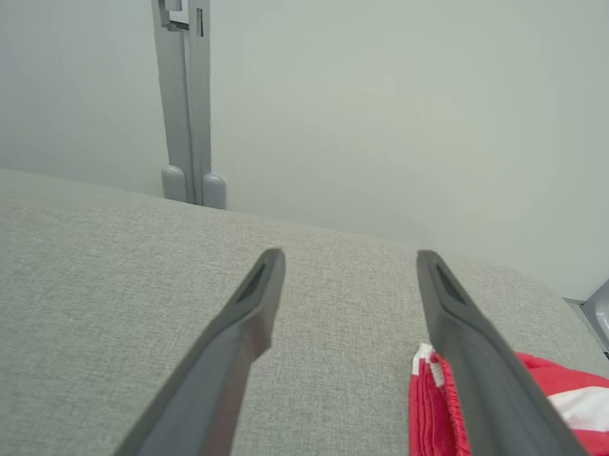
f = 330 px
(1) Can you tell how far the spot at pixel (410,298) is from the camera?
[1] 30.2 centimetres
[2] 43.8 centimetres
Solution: 1
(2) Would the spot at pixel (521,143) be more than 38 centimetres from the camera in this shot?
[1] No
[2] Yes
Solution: 2
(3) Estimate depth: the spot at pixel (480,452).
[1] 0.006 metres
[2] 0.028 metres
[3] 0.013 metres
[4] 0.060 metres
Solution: 4
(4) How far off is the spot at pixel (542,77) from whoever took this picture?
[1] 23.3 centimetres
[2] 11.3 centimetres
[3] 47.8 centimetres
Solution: 3
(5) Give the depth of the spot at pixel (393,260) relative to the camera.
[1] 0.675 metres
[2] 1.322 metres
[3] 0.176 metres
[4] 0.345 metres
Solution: 4
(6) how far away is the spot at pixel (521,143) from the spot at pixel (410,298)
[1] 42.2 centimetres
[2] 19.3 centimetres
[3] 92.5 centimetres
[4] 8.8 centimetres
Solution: 1
